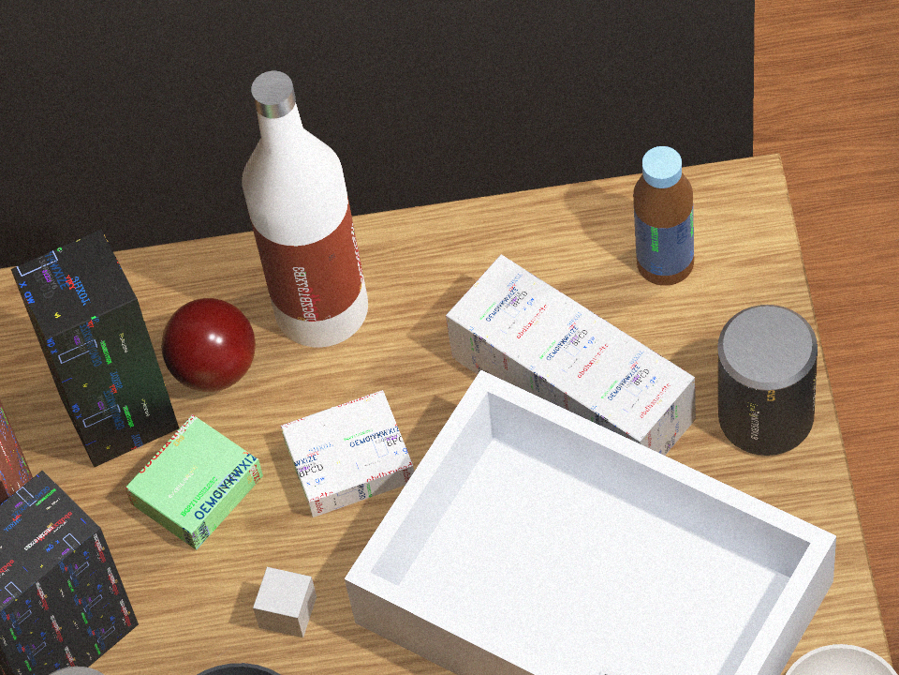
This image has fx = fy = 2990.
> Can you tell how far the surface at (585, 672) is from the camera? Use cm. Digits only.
222
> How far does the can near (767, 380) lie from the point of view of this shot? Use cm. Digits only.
221
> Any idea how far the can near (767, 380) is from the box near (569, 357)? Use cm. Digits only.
16
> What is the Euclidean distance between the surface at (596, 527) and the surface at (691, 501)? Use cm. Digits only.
9
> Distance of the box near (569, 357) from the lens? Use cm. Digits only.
228
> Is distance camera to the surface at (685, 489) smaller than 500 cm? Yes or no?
Yes.
